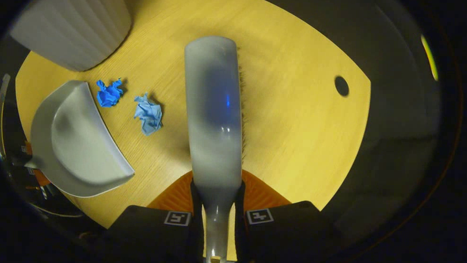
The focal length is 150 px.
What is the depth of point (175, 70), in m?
0.23
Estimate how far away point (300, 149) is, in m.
0.21
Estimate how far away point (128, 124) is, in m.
0.21
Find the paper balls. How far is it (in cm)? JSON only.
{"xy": [109, 93], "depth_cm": 19.8}
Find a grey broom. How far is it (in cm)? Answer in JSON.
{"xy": [214, 110], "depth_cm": 9.7}
